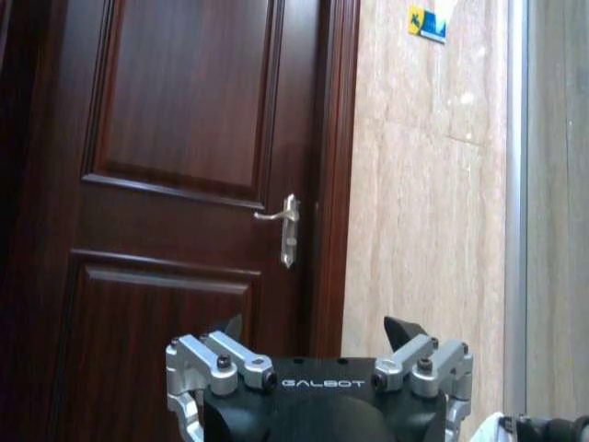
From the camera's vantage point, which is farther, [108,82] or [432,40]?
[432,40]

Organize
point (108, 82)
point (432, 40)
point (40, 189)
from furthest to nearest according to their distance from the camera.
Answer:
point (432, 40) → point (108, 82) → point (40, 189)

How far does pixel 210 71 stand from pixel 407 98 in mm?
535

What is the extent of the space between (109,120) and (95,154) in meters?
0.07

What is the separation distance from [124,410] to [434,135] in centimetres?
94.5

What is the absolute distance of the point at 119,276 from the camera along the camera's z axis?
70.1 centimetres

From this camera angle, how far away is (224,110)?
2.587ft

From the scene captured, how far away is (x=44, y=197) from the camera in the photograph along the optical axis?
671 millimetres

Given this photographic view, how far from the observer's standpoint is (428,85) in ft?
2.75

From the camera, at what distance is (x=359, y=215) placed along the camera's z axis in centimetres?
75.8

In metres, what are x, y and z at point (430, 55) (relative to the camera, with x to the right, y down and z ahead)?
(0.367, -0.366, 0.848)

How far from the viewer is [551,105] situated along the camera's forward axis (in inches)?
37.10

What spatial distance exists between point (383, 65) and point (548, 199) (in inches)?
23.74

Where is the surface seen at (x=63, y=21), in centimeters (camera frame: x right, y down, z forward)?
(-56.6, -36.8, 70.4)

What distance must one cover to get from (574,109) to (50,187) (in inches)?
58.96

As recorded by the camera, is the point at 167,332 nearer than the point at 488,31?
Yes

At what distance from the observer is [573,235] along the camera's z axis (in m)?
0.92

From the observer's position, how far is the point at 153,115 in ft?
2.44

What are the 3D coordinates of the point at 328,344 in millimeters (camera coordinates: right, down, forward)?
(63, 205, 696)

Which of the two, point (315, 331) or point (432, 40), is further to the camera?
point (432, 40)

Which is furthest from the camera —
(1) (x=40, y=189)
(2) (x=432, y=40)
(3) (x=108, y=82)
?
(2) (x=432, y=40)

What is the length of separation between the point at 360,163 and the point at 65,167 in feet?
2.31

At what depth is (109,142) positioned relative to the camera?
0.71 metres
